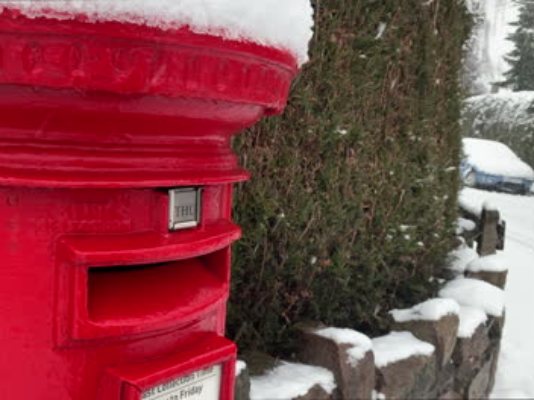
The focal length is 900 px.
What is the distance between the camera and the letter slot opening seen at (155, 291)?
49 in

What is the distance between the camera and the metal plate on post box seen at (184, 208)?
48 in

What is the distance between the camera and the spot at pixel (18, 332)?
47 in

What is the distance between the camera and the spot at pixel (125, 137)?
46 in

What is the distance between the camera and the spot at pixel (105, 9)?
44 in

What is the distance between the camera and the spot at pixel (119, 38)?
44 in

